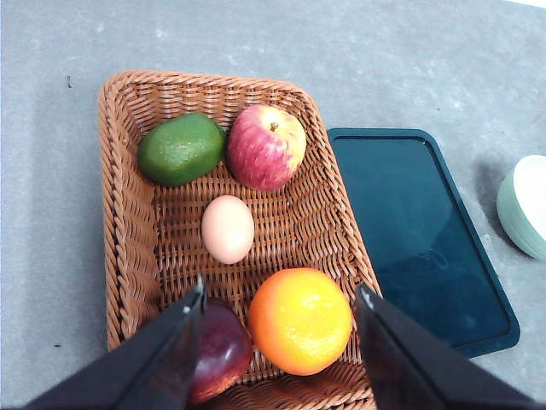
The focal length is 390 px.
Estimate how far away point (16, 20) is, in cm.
40.6
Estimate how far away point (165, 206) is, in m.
0.346
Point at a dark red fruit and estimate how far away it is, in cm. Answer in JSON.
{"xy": [219, 351], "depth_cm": 24.8}
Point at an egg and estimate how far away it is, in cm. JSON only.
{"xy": [228, 230], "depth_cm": 31.3}
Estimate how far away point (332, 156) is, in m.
0.365
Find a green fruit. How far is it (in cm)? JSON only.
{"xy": [182, 149], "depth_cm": 31.9}
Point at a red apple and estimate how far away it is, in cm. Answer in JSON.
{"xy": [266, 146], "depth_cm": 32.7}
